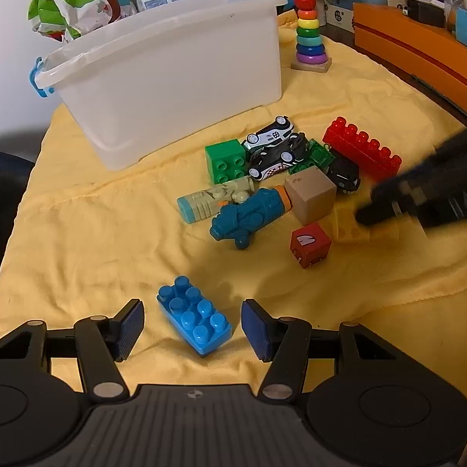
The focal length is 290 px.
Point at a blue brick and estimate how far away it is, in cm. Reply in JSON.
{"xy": [206, 329], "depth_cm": 15.4}
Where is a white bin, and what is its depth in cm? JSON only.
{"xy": [165, 72], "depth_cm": 23.9}
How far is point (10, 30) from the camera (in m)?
0.501
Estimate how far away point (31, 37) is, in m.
0.541
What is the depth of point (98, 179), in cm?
29.9
